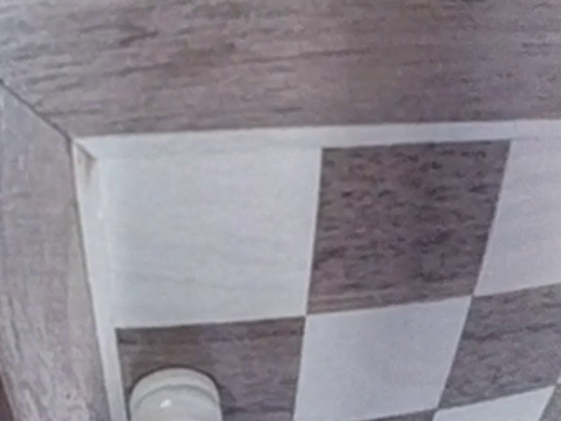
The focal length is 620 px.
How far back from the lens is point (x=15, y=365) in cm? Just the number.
9.4
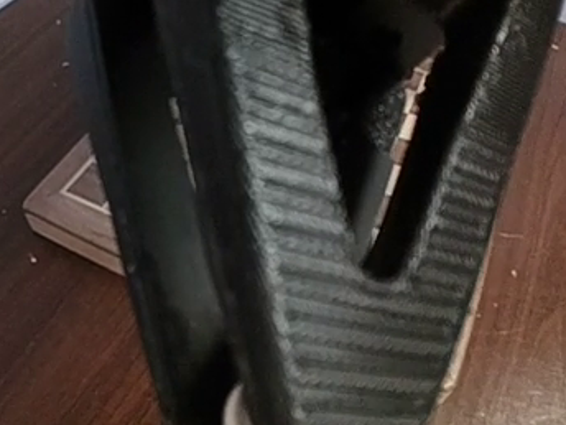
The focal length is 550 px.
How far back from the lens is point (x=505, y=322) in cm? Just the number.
32.7
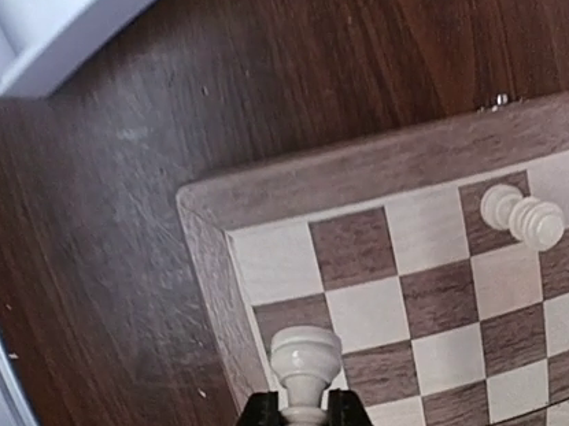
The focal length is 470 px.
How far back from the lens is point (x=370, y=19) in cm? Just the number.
18.8
